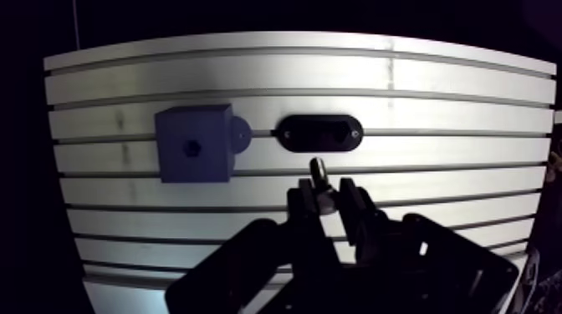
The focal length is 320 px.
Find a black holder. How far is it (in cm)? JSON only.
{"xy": [320, 134], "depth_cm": 37.7}
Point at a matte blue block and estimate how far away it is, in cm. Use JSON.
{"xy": [194, 144], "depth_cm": 32.7}
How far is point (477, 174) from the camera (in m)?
0.407
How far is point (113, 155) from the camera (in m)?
0.396
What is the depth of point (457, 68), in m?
0.366
